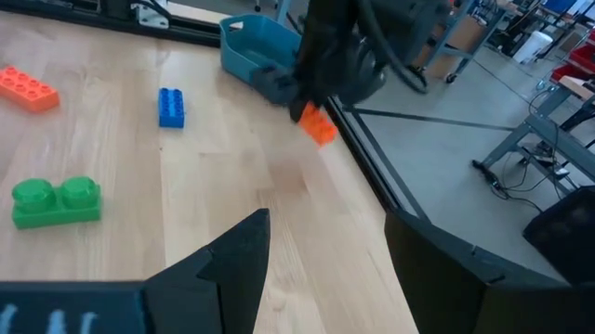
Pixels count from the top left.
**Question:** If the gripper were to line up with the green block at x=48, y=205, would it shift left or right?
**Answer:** Confirmed: left.

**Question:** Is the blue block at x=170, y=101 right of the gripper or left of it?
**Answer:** Looks like left.

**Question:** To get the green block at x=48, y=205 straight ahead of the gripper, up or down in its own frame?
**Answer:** Move down.

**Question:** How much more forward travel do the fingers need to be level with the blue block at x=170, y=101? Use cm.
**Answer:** Around 32.6 cm to go.

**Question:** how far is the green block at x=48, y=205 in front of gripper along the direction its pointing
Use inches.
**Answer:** 5.5 in ahead.

